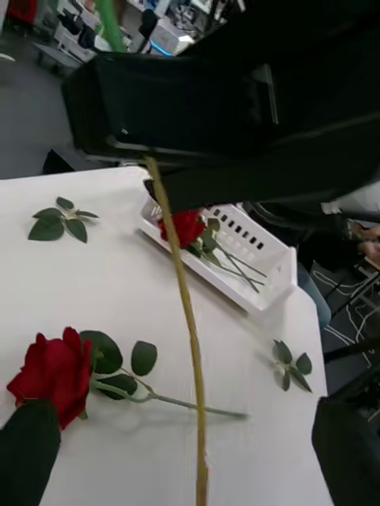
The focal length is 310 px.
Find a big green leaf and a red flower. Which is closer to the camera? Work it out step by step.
Big green leaf: at (45, 227), depth: about 51.1 cm
Red flower: at (63, 371), depth: about 28.3 cm
Compare the depths: 28.3 < 51.1
Closer to the camera: red flower
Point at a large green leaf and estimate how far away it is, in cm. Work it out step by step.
Position in the image: (111, 359)
Edges: (94, 330), (112, 372)
Apparent size = sqrt((112 - 94)^2 + (372 - 330)^2) = 46 px
Physical size: about 5.5 cm
Depth = focal length * physical size / apparent size = 310 * 5.5 / 46 = 37.1 cm
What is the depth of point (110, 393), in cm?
35.2
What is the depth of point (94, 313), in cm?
43.5
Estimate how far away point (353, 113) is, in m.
0.093
